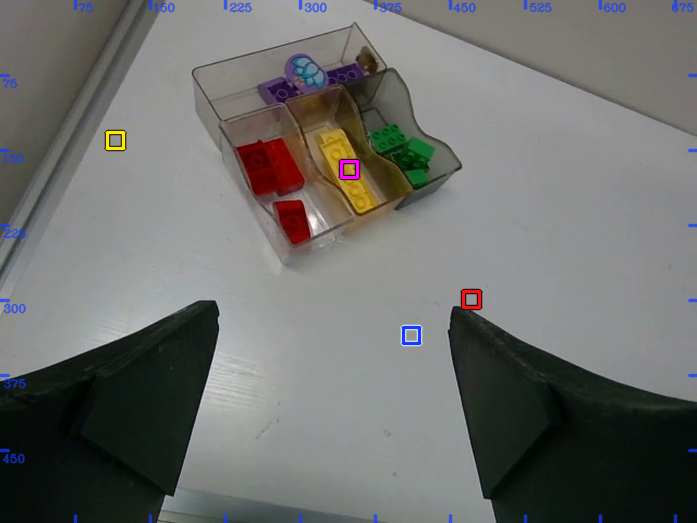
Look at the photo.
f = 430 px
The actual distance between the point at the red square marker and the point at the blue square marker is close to 3.8 in.
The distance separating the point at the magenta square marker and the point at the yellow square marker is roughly 10.4 in.
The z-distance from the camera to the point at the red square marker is 20.9 in.
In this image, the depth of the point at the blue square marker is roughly 19.4 in.
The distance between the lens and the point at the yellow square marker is 18.6 in.
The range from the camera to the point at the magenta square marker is 20.2 in.
